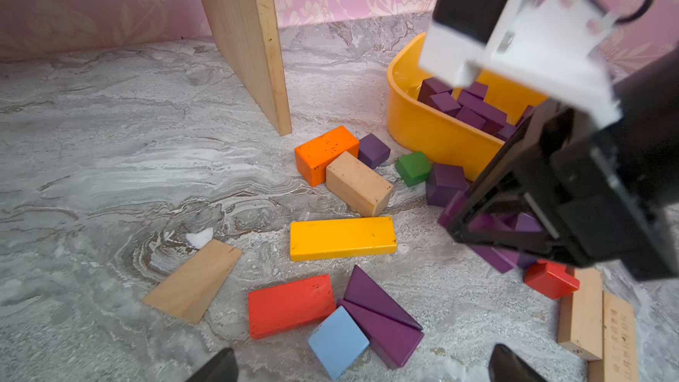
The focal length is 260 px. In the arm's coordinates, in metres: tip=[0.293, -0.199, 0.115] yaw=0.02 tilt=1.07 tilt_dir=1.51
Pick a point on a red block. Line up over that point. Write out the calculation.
Red block: at (290, 304)
Where the gripper would land: (347, 373)
Gap right in the picture ≈ -0.041 m
Gap up in the picture ≈ 0.041 m
Picture right, in the arm's axes = (cos(yaw), sin(yaw)) = (cos(0.02), sin(0.02)) = (1.000, 0.020)
Picture up, in the arm's axes = (-sin(yaw), cos(yaw)) = (-0.020, 1.000)
Move = gap right × picture right + gap up × picture up = -0.041 × (1.000, 0.020) + 0.041 × (-0.020, 1.000) = (-0.042, 0.040) m
New position = tip + move = (0.293, -0.199) + (-0.042, 0.040) = (0.251, -0.159) m
Distance to move = √((-0.042)² + 0.040²) = 0.058 m
Lined up before moving (within 0.02 m)? 0.058 ≥ 0.02, so no
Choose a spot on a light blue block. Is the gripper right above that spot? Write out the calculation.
Light blue block: at (337, 342)
Where the gripper would land: (347, 373)
Gap right in the picture ≈ -0.007 m
Gap up in the picture ≈ 0.016 m
Picture right, in the arm's axes = (cos(yaw), sin(yaw)) = (cos(0.02), sin(0.02)) = (1.000, 0.020)
Picture up, in the arm's axes = (-sin(yaw), cos(yaw)) = (-0.020, 1.000)
Move = gap right × picture right + gap up × picture up = -0.007 × (1.000, 0.020) + 0.016 × (-0.020, 1.000) = (-0.007, 0.016) m
New position = tip + move = (0.293, -0.199) + (-0.007, 0.016) = (0.286, -0.183) m
Distance to move = √((-0.007)² + 0.016²) = 0.017 m
Lined up (within 0.02 m)? 0.017 < 0.02, so yes
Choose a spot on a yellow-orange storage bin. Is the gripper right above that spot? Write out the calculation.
Yellow-orange storage bin: at (429, 134)
Where the gripper would land: (347, 373)
Gap right in the picture ≈ 0.076 m
Gap up in the picture ≈ 0.197 m
Picture right, in the arm's axes = (cos(yaw), sin(yaw)) = (cos(0.02), sin(0.02)) = (1.000, 0.020)
Picture up, in the arm's axes = (-sin(yaw), cos(yaw)) = (-0.020, 1.000)
Move = gap right × picture right + gap up × picture up = 0.076 × (1.000, 0.020) + 0.197 × (-0.020, 1.000) = (0.072, 0.199) m
New position = tip + move = (0.293, -0.199) + (0.072, 0.199) = (0.365, 0.000) m
Distance to move = √(0.072² + 0.199²) = 0.212 m
Lined up (within 0.02 m)? 0.212 ≥ 0.02, so no
